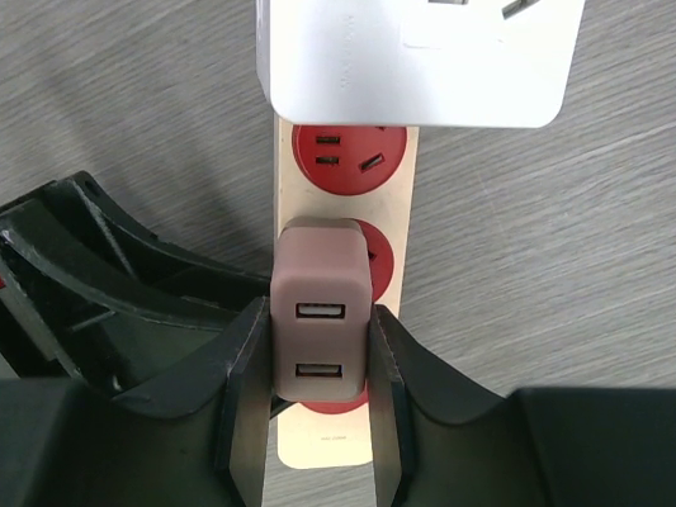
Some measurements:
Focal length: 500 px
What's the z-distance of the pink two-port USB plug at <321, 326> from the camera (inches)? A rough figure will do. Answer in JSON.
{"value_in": 5}
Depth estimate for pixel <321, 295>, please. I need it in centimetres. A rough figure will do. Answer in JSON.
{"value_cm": 12}
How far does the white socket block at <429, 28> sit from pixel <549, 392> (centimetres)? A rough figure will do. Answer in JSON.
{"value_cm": 9}
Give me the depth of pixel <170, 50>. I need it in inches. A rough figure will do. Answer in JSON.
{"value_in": 9}
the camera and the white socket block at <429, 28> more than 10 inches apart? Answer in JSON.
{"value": false}
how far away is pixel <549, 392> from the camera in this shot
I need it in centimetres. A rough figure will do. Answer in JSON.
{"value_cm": 3}
